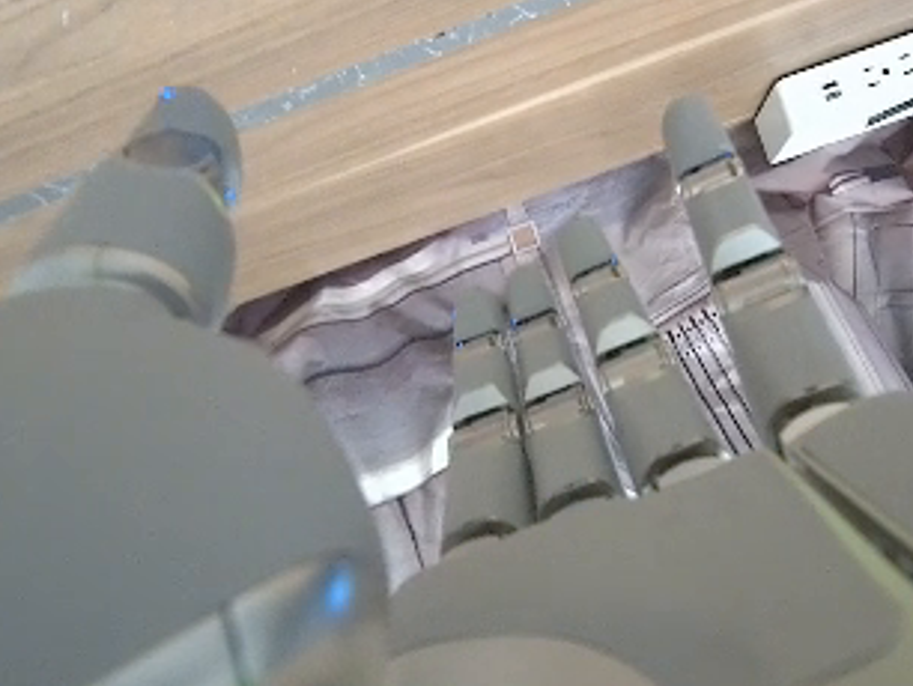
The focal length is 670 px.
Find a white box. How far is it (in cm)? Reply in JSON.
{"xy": [860, 90], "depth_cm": 53.8}
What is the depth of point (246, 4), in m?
0.292
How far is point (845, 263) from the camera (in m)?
0.598
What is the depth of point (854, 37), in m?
0.513
